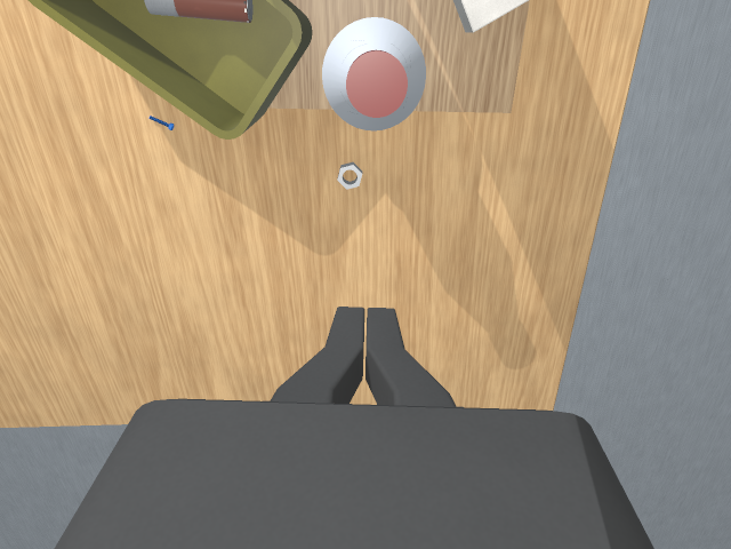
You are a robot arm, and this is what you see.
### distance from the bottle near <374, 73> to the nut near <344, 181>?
Around 17.3 cm.

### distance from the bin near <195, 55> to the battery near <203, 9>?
Around 3.9 cm.

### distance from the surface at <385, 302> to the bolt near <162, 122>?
Around 25.5 cm.

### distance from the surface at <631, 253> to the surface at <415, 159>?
Around 118.5 cm.

